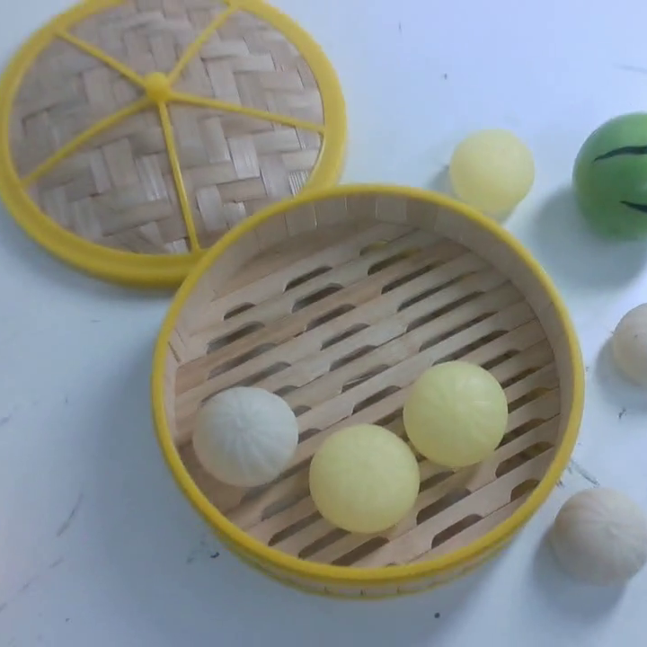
[request] What would you say the width of the steamer basket is in inches?
[reply] 8.6 in
